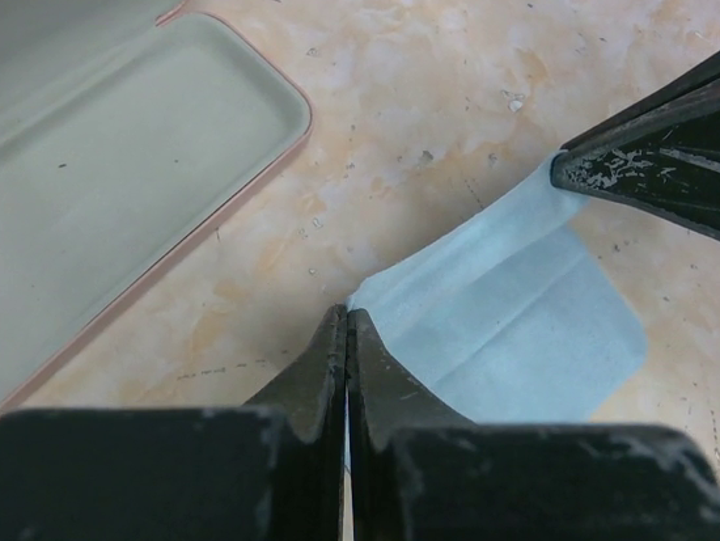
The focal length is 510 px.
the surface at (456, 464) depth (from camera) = 3 cm.
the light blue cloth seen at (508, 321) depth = 20 cm.
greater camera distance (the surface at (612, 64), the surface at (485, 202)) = The surface at (612, 64).
